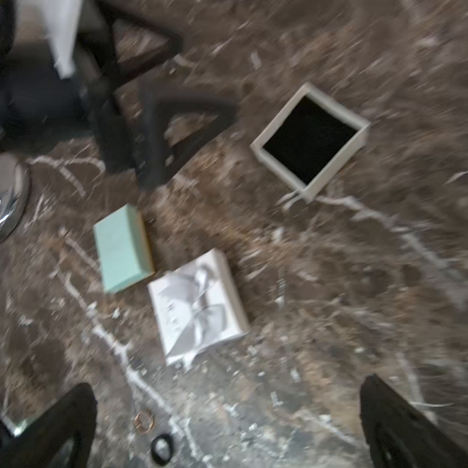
To pick up the teal box, how wide is it across?
A) 231 mm
B) 58 mm
C) 116 mm
D) 460 mm
B
If I'm looking through this camera, how far away is the white ribboned lid?
A) 375 mm
B) 236 mm
B
If you measured the teal box with a tape, what would you get along its longest side?
A) 83 mm
B) 859 mm
C) 394 mm
D) 180 mm
A
Looking at this photo, what's the depth of the teal box?
A) 187 mm
B) 294 mm
B
